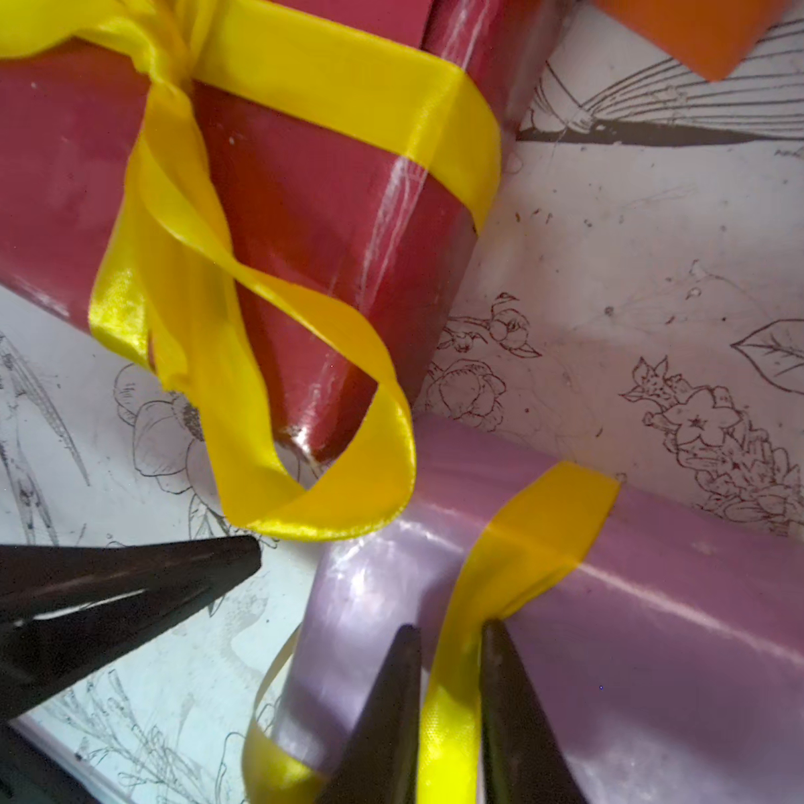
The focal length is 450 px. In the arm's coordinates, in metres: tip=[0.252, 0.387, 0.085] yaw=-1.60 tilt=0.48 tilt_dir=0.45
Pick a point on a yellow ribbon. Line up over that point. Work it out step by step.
Yellow ribbon: at (520, 551)
Where the gripper would land: (451, 651)
Offset right in the picture ≈ 0.014 m
Offset up in the picture ≈ 0.020 m
Picture right, in the arm's axes = (cos(yaw), sin(yaw)) = (cos(-1.60), sin(-1.60)) = (-0.029, -1.000)
Picture up, in the arm's axes = (-sin(yaw), cos(yaw)) = (1.000, -0.029)
Move = offset right × picture right + offset up × picture up = 0.014 × (-0.029, -1.000) + 0.020 × (1.000, -0.029) = (0.020, -0.015) m
New position = tip + move = (0.252, 0.387) + (0.020, -0.015) = (0.272, 0.372) m
Length of the move = √(0.020² + (-0.015)²) = 0.025 m
Lined up to begin with (within 0.02 m)? 0.025 ≥ 0.02, so no
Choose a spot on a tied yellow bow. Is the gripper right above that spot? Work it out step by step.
Tied yellow bow: at (207, 291)
Where the gripper would land: (451, 651)
Offset right in the picture ≈ -0.050 m
Offset up in the picture ≈ 0.070 m
Picture right, in the arm's axes = (cos(yaw), sin(yaw)) = (cos(-1.60), sin(-1.60)) = (-0.029, -1.000)
Picture up, in the arm's axes = (-sin(yaw), cos(yaw)) = (1.000, -0.029)
Move = offset right × picture right + offset up × picture up = -0.050 × (-0.029, -1.000) + 0.070 × (1.000, -0.029) = (0.071, 0.048) m
New position = tip + move = (0.252, 0.387) + (0.071, 0.048) = (0.323, 0.435) m
Length of the move = √(0.071² + 0.048²) = 0.086 m
Lined up (within 0.02 m)? 0.086 ≥ 0.02, so no
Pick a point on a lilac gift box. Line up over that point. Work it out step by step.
Lilac gift box: at (686, 627)
Where the gripper would land: (451, 651)
Offset right in the picture ≈ 0.046 m
Offset up in the picture ≈ 0.010 m
Picture right, in the arm's axes = (cos(yaw), sin(yaw)) = (cos(-1.60), sin(-1.60)) = (-0.029, -1.000)
Picture up, in the arm's axes = (-sin(yaw), cos(yaw)) = (1.000, -0.029)
Move = offset right × picture right + offset up × picture up = 0.046 × (-0.029, -1.000) + 0.010 × (1.000, -0.029) = (0.009, -0.046) m
New position = tip + move = (0.252, 0.387) + (0.009, -0.046) = (0.261, 0.341) m
Length of the move = √(0.009² + (-0.046)²) = 0.047 m
Lined up to begin with (within 0.02 m)? 0.047 ≥ 0.02, so no
